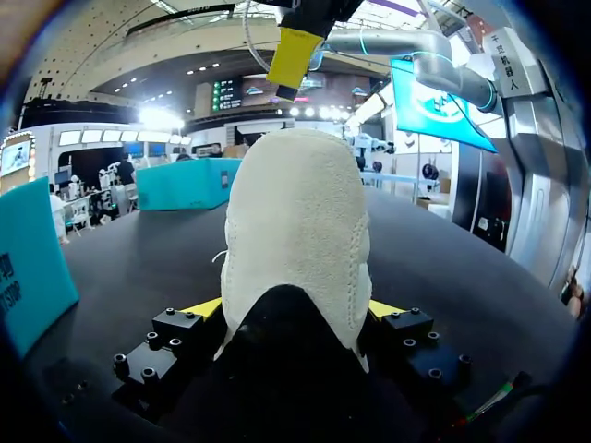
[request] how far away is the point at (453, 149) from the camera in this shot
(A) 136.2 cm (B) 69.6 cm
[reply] A
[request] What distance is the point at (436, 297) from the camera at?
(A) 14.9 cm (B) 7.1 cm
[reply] A
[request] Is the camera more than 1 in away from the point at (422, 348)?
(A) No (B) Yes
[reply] B
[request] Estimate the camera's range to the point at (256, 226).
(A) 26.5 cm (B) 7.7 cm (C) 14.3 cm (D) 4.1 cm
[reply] B
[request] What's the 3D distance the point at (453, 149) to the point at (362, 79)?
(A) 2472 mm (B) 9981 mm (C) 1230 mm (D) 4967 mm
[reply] D
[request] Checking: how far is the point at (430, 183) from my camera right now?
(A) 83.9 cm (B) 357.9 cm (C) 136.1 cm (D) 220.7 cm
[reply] D
